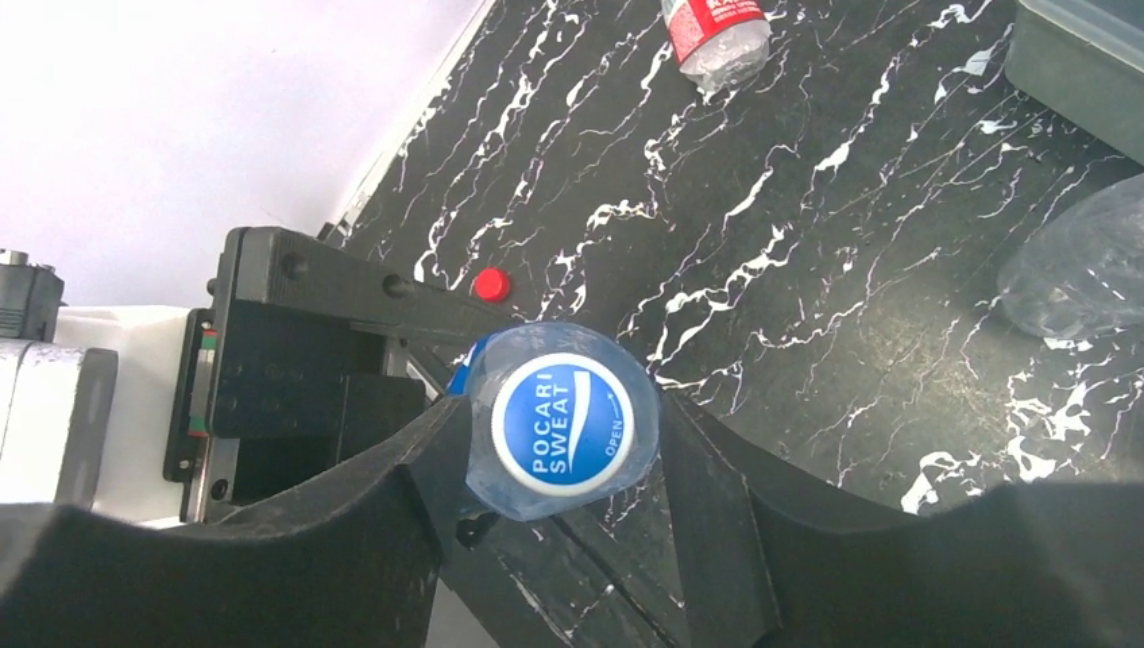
Q1. If the image is read out row by row starting from the top, is the blue cap at x=561, y=405 reached after the red cap at x=490, y=284?
A1. Yes

Q2. If this image loads line by line from the top down, which of the blue cap at x=561, y=405 or the red cap at x=490, y=284 appears on screen first?
A2. The red cap

Q3. If a depth cutoff kept only the closer of the red cap at x=490, y=284 and the blue cap at x=561, y=405, would the red cap at x=490, y=284 be kept?
A3. No

Q4. If the red cap at x=490, y=284 were moved to exactly where the blue cap at x=561, y=405 is, would it look smaller in the photo?
A4. No

